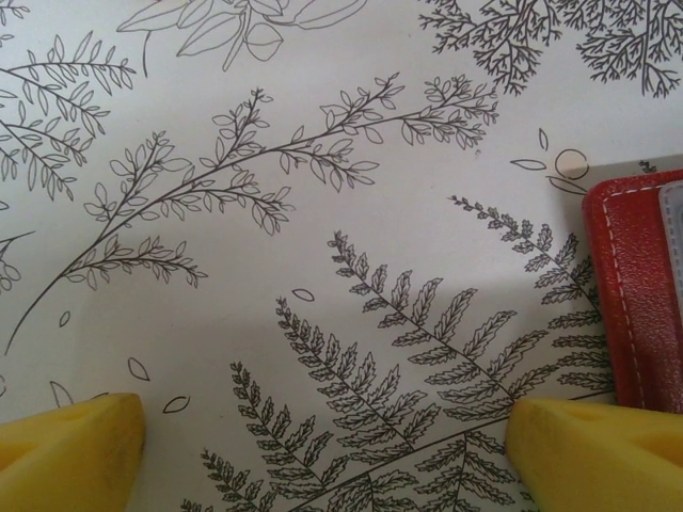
For this frame, decide whether the end effector is aligned with the card holder near [630, 299] to within 40 mm.
1: No
2: Yes
1: No
